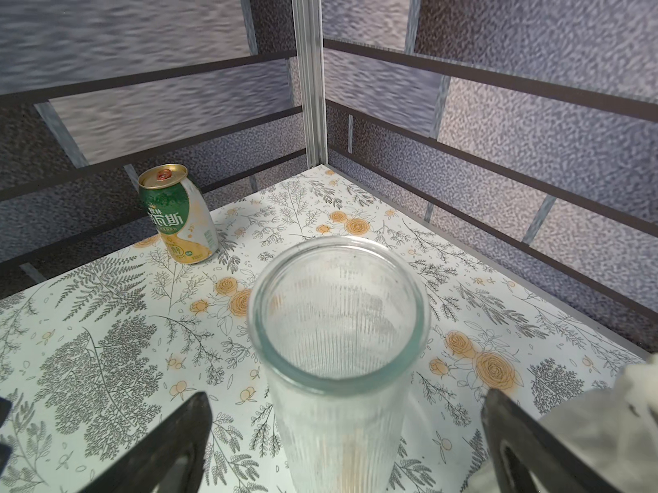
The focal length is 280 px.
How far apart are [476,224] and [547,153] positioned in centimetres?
12.9

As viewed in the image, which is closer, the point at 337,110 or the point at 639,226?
the point at 639,226

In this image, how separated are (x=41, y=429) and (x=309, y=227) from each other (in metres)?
0.347

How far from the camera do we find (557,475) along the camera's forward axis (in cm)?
6.0

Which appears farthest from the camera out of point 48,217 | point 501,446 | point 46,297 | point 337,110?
point 337,110

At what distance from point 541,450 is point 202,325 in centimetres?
33.2

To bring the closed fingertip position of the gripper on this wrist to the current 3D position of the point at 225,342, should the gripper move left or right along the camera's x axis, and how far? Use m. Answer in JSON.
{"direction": "left", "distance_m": 0.120}

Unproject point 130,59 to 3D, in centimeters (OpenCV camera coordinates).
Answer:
(-26.2, -23.0, 38.1)

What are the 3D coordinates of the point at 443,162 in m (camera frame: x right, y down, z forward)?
(0.175, -0.119, 0.411)

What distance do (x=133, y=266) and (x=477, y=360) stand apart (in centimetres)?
45.6

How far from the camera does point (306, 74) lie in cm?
52.2

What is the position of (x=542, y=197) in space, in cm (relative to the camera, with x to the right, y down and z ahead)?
(26.3, -5.6, 32.6)

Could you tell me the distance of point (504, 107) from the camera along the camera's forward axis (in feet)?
1.048

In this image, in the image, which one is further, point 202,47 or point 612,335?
point 202,47

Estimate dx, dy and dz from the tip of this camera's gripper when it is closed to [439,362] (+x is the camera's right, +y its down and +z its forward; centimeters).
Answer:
(11.1, 6.3, 18.9)

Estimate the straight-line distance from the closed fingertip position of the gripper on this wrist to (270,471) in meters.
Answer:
0.187

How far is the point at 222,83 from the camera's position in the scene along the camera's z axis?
462 millimetres

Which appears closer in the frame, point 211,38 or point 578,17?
point 578,17

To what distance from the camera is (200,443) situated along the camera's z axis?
0.091 meters

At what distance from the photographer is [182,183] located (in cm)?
33.6

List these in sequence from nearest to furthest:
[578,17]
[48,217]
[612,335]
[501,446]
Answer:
[501,446] < [578,17] < [612,335] < [48,217]

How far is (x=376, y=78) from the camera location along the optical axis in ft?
1.451

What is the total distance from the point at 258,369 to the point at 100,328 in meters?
0.198

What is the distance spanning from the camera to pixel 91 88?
373 mm

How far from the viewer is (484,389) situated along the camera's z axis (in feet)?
0.861

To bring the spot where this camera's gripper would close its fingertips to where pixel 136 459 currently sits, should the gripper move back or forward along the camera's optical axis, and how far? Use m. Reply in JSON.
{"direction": "back", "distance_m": 0.027}

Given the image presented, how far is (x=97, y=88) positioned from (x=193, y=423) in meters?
0.456
